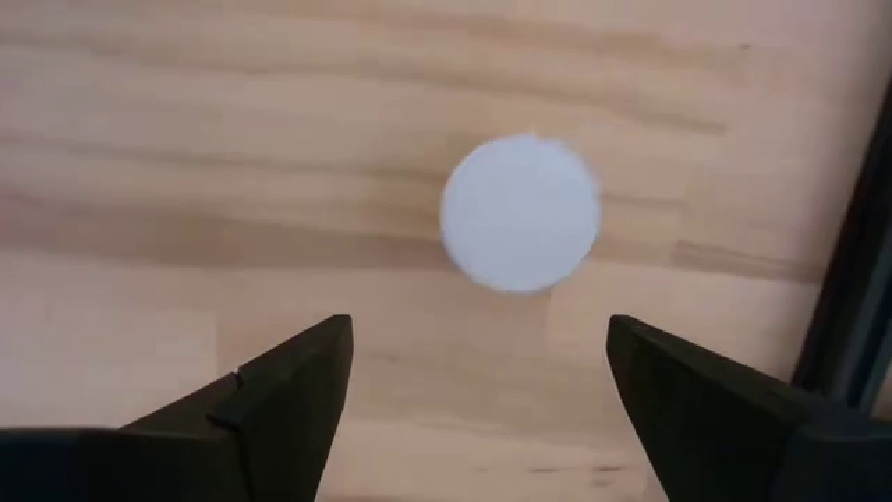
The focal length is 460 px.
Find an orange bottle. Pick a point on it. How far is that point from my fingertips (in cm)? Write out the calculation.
Where the fingertips would meet: pixel (486, 333), depth ≈ 10.9 cm
Orange bottle: pixel (520, 212), depth ≈ 13.0 cm
Ahead = object depth - fingertip depth = 13.0 - 10.9 = 2.1 cm
Right of the fingertips ≈ 1.2 cm
Down from the fingertips ≈ -3.1 cm
Distance = sqrt(ahead^2 + right^2 + down^2) = sqrt(2.1^2 + 1.2^2 + (-3.1)^2) = 3.9 cm
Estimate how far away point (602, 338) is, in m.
0.208
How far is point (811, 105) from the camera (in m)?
0.183
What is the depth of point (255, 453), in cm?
6.3
